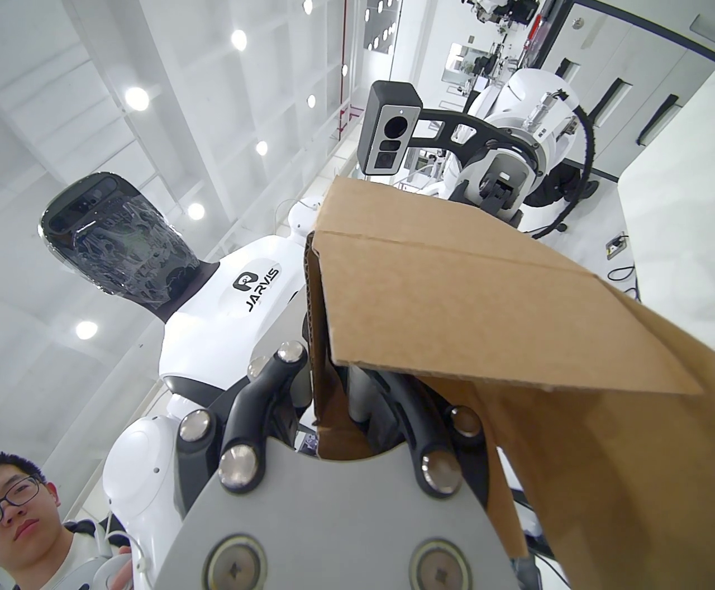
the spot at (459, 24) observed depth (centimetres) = 420
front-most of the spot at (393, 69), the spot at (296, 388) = spot at (296, 388)
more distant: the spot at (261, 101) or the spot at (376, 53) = spot at (376, 53)
